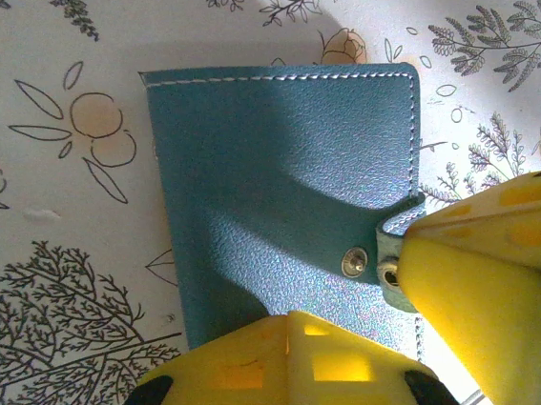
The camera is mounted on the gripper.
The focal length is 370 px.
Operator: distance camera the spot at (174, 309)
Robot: The spot at (174, 309) sits about 9.7 cm away.
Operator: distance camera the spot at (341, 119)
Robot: The spot at (341, 119) sits about 9.2 cm away.
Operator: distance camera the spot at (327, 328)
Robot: The spot at (327, 328) sits about 8.1 cm away.
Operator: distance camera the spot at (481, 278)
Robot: The spot at (481, 278) sits about 6.6 cm away.
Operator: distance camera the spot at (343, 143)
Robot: The spot at (343, 143) sits about 9.4 cm away.
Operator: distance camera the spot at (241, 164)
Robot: The spot at (241, 164) sits about 8.3 cm away.
